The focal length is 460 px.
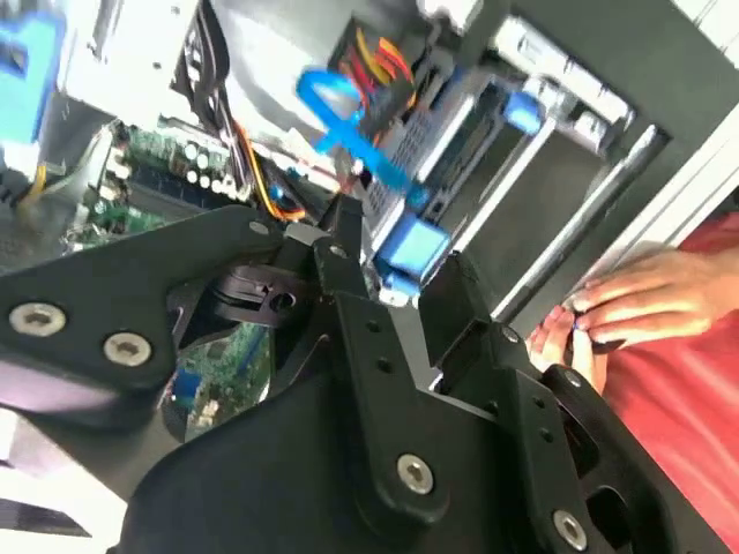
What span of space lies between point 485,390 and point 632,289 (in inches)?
16.92

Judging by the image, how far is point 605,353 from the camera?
508mm

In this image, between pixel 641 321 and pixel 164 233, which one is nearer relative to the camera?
pixel 164 233

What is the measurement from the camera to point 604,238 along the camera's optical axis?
9.24 inches

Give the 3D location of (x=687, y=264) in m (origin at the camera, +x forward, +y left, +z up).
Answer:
(0.470, -0.332, 0.010)

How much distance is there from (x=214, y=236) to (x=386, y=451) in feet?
0.194

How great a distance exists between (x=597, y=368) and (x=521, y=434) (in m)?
0.485

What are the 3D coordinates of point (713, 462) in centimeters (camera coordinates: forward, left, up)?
(55.2, -42.2, -22.9)

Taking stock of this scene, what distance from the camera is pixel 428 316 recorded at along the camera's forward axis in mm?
148

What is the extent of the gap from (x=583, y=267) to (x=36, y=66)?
0.252m

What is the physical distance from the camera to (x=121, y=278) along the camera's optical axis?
75mm

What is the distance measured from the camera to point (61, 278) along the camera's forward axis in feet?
0.226

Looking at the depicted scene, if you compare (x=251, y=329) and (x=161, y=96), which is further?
(x=251, y=329)

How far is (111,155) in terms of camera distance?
31.4cm

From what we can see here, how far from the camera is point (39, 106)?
0.514 feet

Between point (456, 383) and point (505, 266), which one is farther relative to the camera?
point (505, 266)

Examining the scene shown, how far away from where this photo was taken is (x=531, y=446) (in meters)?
0.078

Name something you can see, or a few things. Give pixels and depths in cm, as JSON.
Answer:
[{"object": "disk", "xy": [462, 173], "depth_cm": 22.3}]
